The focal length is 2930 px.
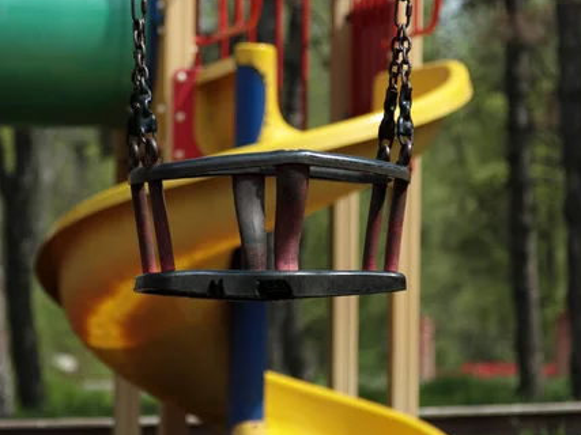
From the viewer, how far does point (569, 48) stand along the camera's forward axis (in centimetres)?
2703

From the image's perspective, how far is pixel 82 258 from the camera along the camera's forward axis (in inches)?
495

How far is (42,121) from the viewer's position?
15.2m

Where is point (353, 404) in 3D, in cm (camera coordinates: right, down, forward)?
(29, 87, 1355)

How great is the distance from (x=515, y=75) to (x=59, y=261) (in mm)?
19410

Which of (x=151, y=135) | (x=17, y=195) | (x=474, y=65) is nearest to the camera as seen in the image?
(x=151, y=135)

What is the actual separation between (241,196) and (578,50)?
2104cm

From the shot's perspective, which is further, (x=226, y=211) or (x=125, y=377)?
(x=125, y=377)

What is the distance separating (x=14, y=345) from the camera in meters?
34.2

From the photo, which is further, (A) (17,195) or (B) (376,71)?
(A) (17,195)

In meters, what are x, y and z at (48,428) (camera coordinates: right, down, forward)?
(-1.55, 1.36, 18.77)

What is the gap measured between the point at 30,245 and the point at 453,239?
95.5 feet

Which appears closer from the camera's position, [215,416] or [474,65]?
[215,416]

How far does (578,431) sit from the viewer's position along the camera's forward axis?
1950cm

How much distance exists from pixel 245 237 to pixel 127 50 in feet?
28.2

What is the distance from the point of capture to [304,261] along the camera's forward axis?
5138 centimetres

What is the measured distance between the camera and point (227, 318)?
1285 cm

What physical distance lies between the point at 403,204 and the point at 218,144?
7.61 meters

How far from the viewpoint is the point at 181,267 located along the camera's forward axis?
11695 mm

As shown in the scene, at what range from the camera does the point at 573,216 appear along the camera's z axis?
2718 centimetres

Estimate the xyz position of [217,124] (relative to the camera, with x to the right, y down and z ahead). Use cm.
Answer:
(-36, -45, 1420)

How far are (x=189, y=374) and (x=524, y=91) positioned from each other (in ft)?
63.3

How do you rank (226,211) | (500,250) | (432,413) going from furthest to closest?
1. (500,250)
2. (432,413)
3. (226,211)
